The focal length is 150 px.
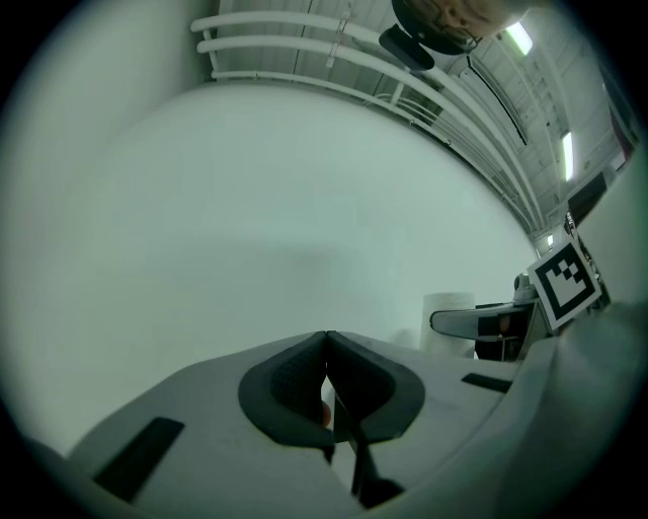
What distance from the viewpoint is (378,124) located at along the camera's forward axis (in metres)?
0.737

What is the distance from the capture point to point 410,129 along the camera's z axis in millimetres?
938
